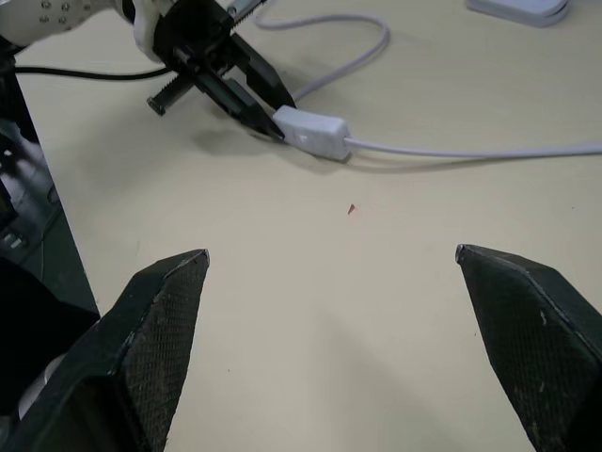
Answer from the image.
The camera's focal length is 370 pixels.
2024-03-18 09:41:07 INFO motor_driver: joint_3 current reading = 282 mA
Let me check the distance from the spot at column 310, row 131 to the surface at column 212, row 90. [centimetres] 7.9 cm
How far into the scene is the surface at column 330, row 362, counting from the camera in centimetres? 17.3 cm
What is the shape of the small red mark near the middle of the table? The small red mark is roughly triangular.
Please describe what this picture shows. A black robotic gripper holds a small white block on a white cable above a pale tabletop, while the dark jaws of a nearer gripper extend in from the lower corners.
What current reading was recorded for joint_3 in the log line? The recorded current reading for joint_3 was 282 mA.
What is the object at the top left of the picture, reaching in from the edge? Another robot arm's gripper
